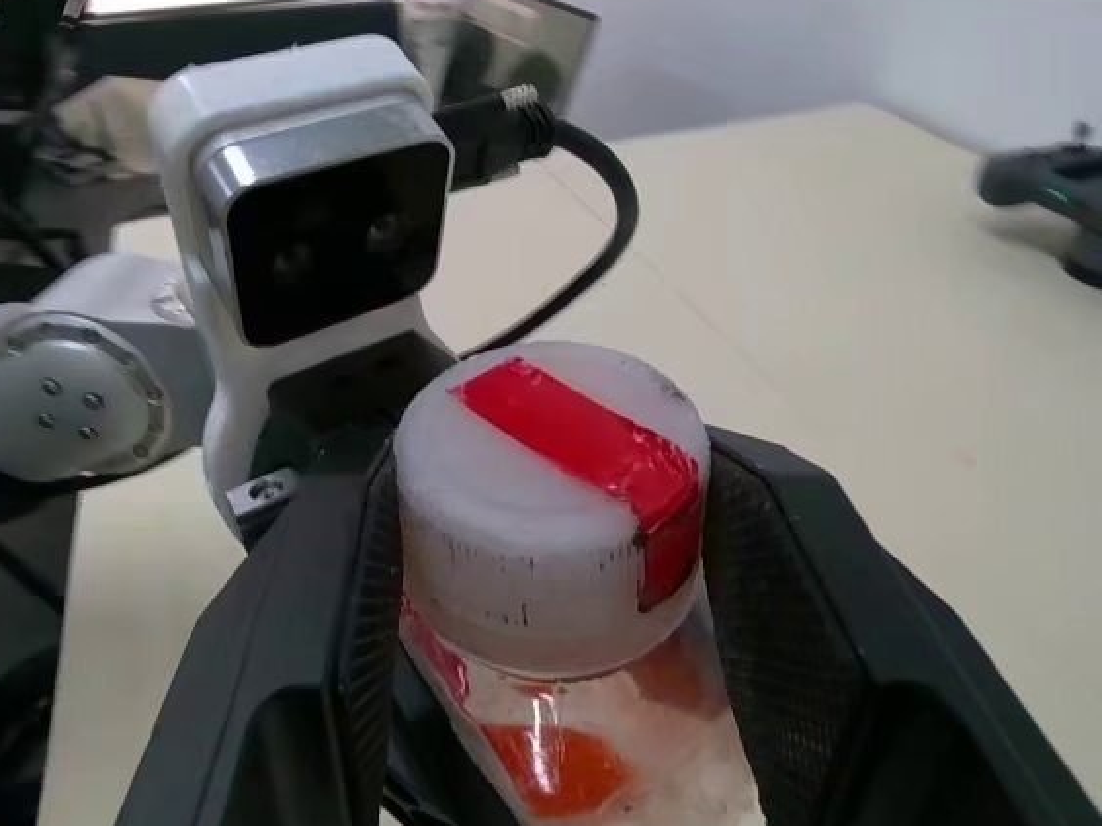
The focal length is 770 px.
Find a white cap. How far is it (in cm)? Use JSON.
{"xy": [522, 553], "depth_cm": 7.9}
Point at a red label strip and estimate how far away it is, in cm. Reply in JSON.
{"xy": [587, 440], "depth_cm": 8.8}
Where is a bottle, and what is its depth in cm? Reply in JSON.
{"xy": [551, 459], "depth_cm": 8.7}
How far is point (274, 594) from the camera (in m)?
0.066
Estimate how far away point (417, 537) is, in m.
0.087
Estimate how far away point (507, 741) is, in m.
0.104
